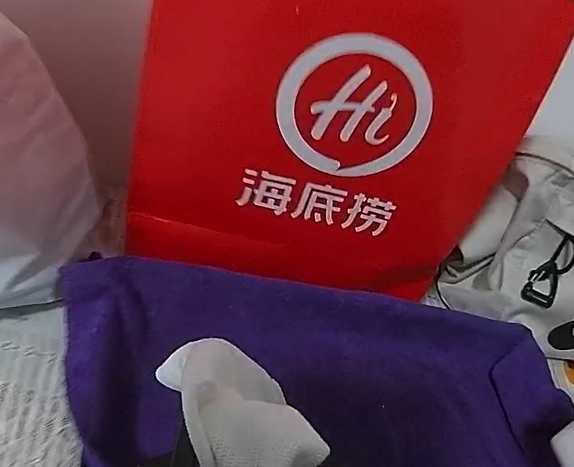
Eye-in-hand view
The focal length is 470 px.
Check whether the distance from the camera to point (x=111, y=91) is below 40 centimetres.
yes

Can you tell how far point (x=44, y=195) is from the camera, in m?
0.226 metres

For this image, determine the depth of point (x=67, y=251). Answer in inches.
10.2 inches

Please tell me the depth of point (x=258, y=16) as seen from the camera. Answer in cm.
20.8 centimetres

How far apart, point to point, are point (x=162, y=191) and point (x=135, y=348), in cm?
9.6 centimetres

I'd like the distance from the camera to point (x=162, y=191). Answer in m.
0.273 metres

